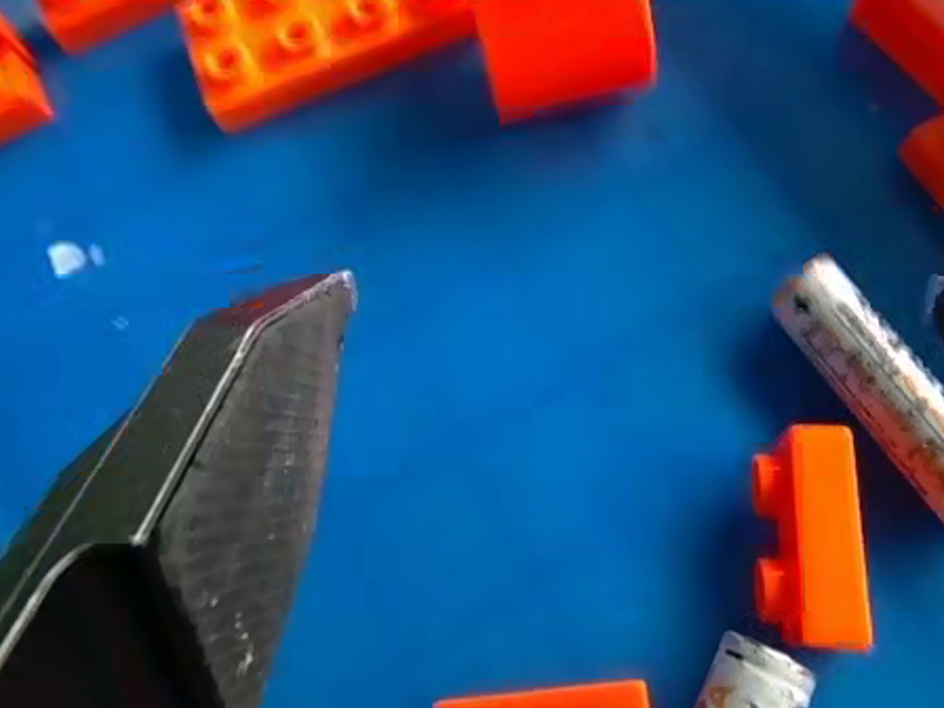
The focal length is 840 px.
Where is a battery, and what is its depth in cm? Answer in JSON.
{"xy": [879, 390], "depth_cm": 12.6}
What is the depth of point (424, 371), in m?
0.144
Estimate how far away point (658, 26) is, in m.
0.172
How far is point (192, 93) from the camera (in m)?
0.172
